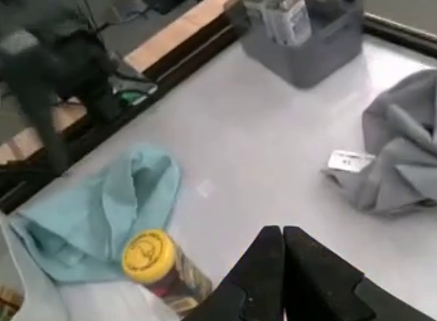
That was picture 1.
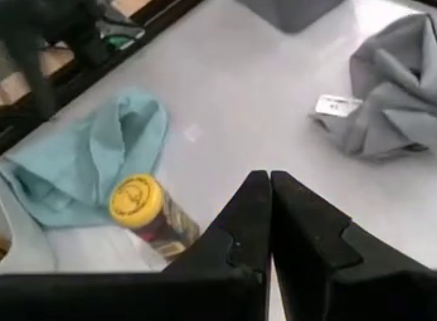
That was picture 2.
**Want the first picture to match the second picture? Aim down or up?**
Down.

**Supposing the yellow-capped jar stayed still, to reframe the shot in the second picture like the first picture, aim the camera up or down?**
Up.

